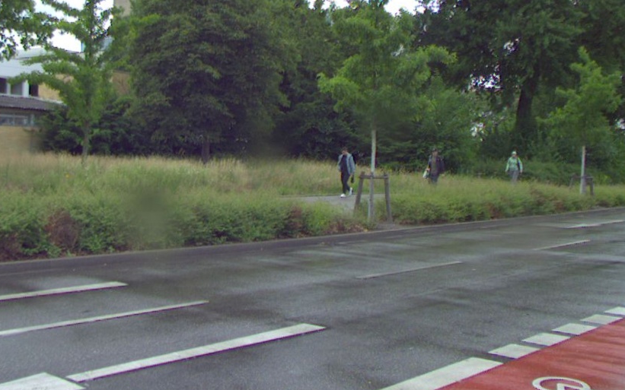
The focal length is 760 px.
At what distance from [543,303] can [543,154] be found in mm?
36976

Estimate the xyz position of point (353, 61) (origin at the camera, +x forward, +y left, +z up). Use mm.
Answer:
(18106, -895, 2992)

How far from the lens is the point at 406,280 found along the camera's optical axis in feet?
34.3

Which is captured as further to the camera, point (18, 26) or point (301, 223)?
point (18, 26)

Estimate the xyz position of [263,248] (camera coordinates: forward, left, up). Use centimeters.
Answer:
(1366, 90, -92)

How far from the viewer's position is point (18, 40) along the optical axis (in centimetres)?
2111

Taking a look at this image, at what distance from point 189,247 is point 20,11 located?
11400mm

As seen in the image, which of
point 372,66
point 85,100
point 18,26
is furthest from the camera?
point 85,100

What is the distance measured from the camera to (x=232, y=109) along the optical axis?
30.4m

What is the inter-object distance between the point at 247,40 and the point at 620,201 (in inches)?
584

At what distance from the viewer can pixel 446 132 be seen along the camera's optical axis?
39273 mm

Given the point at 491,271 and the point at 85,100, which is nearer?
the point at 491,271

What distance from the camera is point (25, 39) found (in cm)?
2364

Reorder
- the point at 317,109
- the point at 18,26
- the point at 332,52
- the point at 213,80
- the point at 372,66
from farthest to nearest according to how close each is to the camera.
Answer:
the point at 317,109 → the point at 332,52 → the point at 213,80 → the point at 18,26 → the point at 372,66

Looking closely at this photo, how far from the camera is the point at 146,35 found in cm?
2993

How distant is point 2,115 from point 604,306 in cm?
2930

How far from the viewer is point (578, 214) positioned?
26.0 metres

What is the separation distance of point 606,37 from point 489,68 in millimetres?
6316

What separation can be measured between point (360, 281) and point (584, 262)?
4.77 m

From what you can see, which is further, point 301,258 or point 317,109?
point 317,109

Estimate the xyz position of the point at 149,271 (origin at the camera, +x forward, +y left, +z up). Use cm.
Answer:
(1015, 221, -101)

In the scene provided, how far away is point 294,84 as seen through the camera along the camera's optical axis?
128 feet

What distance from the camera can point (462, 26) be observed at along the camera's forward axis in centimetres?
4522
